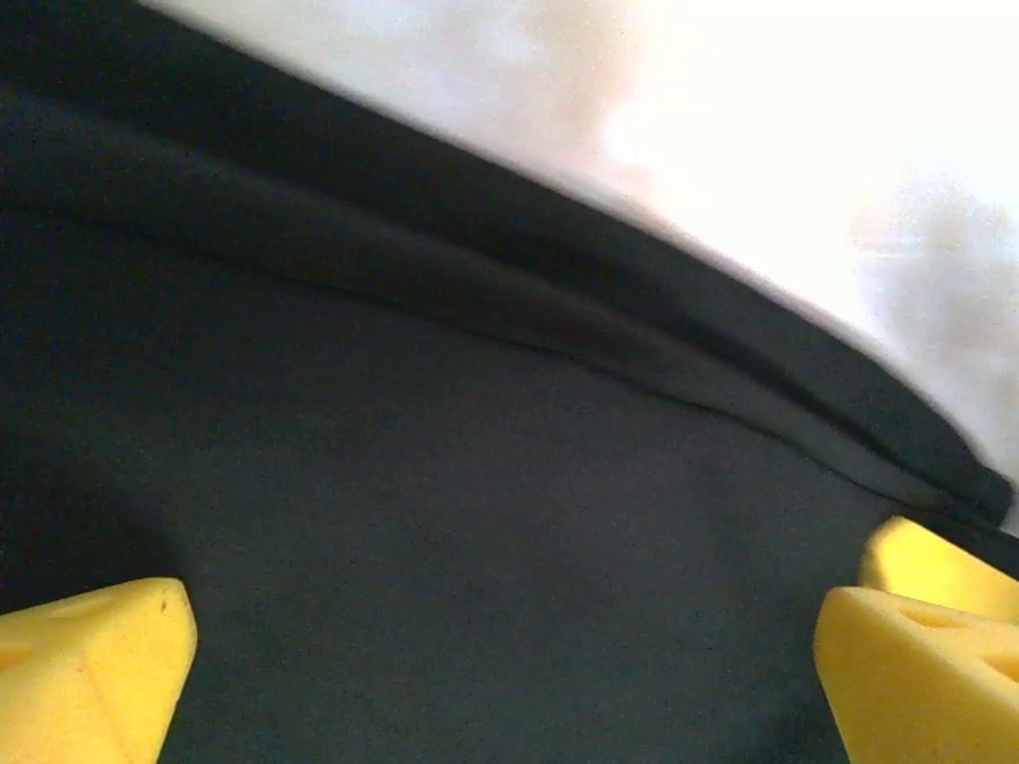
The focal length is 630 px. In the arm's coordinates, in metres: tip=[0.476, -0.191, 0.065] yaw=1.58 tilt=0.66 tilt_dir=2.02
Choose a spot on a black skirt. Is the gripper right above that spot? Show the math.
Black skirt: at (478, 526)
Spot straight below the gripper: (392, 527)
Error right in the image ≈ 0.019 m
Error up in the image ≈ -0.004 m
Image right, in the arm's axes = (cos(yaw), sin(yaw)) = (cos(1.58), sin(1.58)) = (-0.009, 1.000)
Image up, in the arm's axes = (-sin(yaw), cos(yaw)) = (-1.000, -0.009)
Move = error right × image right + error up × image up = 0.019 × (-0.009, 1.000) + (-0.004) × (-1.000, -0.009) = (0.004, 0.019) m
Goal = tip + move = (0.476, -0.191) + (0.004, 0.019) = (0.480, -0.172) m
Distance to move = √(0.004² + 0.019²) = 0.019 m
Lined up (within 0.02 m)? 0.019 < 0.02, so yes
